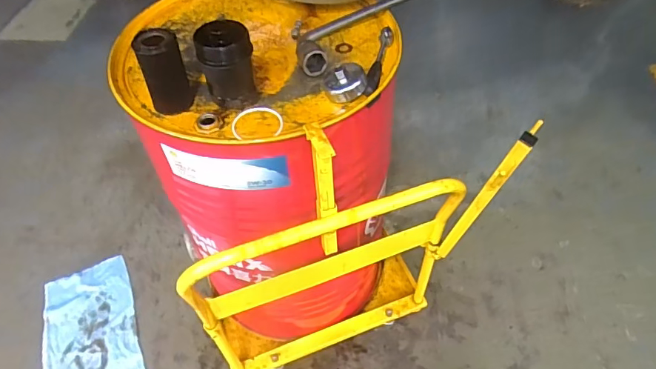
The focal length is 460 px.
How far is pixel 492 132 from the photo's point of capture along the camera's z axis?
195.1 centimetres

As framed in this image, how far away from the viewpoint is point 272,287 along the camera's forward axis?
1.02 metres

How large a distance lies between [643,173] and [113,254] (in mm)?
1979

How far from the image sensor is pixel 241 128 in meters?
0.77

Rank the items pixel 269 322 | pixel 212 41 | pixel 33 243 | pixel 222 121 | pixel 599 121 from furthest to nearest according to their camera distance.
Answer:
pixel 599 121 → pixel 33 243 → pixel 269 322 → pixel 222 121 → pixel 212 41

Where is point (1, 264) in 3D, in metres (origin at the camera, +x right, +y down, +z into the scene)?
(-1.178, 0.290, 1.644)

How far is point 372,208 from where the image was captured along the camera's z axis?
2.678 feet

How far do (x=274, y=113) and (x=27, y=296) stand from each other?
133.6 cm

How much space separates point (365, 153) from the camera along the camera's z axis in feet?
3.13

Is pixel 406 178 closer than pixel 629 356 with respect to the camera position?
No

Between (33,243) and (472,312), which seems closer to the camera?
(472,312)

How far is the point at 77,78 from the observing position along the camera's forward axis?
2163 millimetres

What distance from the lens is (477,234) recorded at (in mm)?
1597

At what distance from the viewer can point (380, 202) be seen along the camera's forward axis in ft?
2.69

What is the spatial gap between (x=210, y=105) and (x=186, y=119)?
57mm

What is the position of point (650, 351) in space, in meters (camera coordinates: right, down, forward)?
(0.981, 0.508, 1.387)

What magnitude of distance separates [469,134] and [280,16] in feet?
3.81

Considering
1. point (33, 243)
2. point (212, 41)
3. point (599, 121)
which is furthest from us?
point (599, 121)

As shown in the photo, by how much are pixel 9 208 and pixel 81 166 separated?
11.58 inches

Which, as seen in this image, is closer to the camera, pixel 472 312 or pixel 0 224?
pixel 472 312

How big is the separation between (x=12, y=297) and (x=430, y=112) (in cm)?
177.0

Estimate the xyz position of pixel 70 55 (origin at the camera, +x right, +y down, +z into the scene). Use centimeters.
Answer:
(-127.6, -63.7, 226.2)
